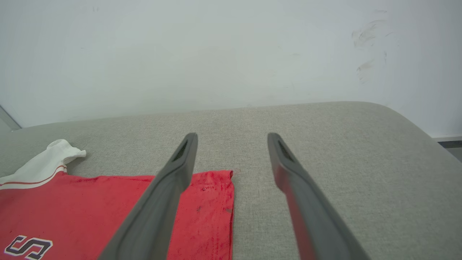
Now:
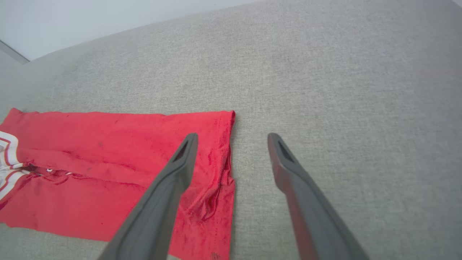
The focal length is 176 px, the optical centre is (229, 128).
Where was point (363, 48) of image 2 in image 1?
[346, 166]
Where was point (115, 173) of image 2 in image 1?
out of view
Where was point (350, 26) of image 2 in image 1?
[331, 143]
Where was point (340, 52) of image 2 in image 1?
[326, 168]
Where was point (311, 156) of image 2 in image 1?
out of view
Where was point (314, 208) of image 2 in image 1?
on the gripper
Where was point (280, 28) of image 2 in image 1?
hidden
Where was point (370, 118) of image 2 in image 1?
[366, 245]
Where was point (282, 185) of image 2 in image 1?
on the gripper
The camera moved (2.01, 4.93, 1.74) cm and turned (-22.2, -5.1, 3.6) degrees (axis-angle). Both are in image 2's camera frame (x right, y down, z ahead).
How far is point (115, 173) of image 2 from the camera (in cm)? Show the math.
Same point in image 1: out of view, so can't triangulate
Depth by eye ≈ 19.4 cm
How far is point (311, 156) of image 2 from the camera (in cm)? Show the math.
Same point in image 1: out of view, so can't triangulate
Depth by eye ≈ 16.8 cm
